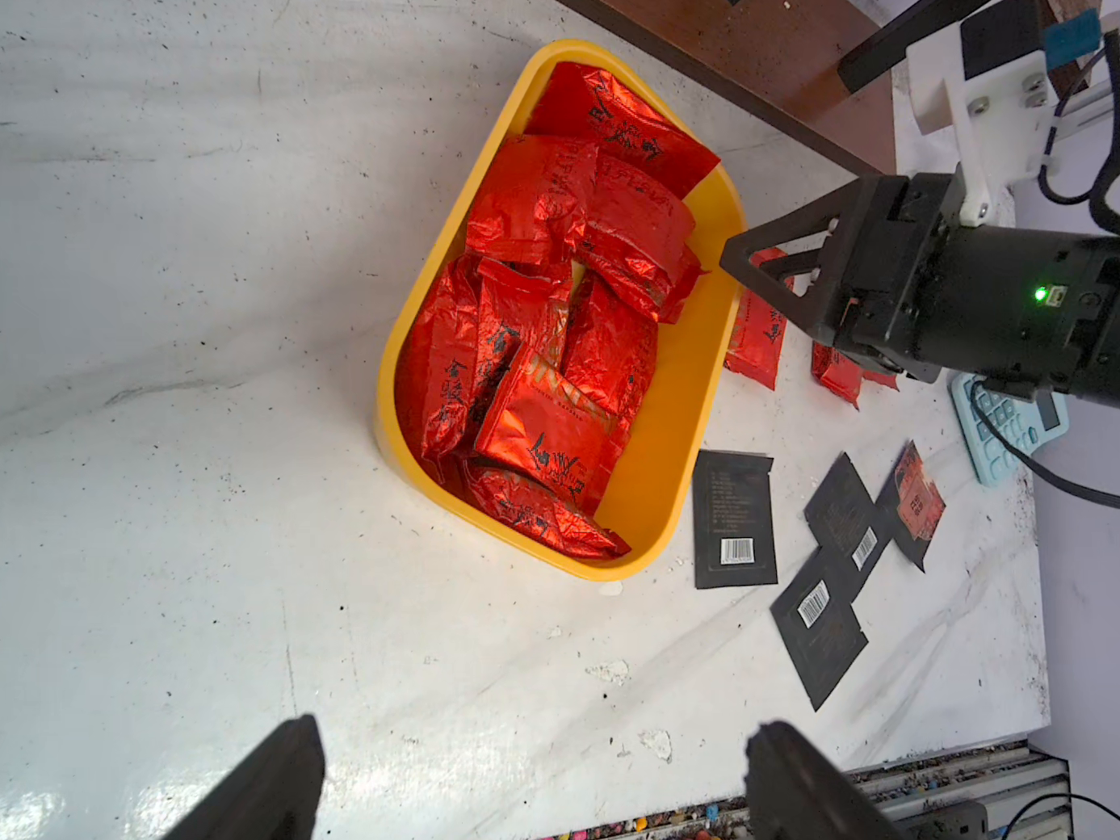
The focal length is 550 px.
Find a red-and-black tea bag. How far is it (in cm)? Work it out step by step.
Location: (526, 223)
Opposite edges: (479, 188), (587, 209)
Apparent size = √((587 − 479)² + (209 − 188)²) = 110 px
Real size ≈ 5.5 cm
Distance = focal length × real size ÷ apparent size = 550 × 5.5 ÷ 110 = 27.5 cm
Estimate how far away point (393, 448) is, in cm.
21.0
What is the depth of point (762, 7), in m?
0.445
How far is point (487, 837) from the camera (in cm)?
27.9
